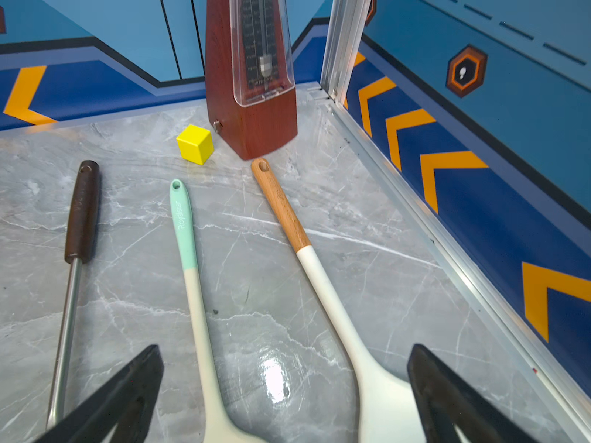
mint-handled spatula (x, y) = [203, 325]
